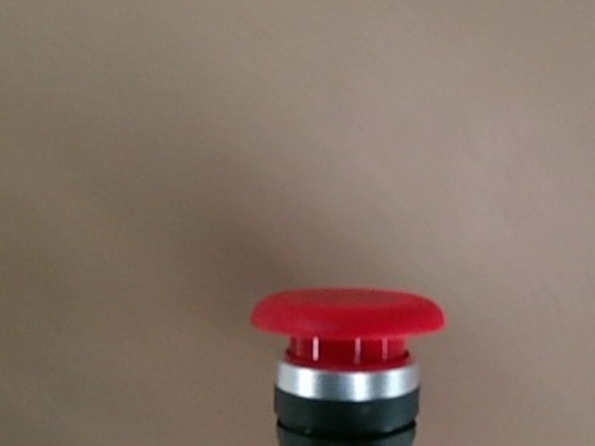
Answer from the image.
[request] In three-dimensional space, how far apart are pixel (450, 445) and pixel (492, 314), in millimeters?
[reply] 83
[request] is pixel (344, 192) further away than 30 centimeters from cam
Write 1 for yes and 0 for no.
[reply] 1
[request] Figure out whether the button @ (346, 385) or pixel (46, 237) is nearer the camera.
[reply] button @ (346, 385)
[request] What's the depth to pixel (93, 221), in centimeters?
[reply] 42.1
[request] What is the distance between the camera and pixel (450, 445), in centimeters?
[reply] 40.3
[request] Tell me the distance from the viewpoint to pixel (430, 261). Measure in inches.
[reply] 15.7
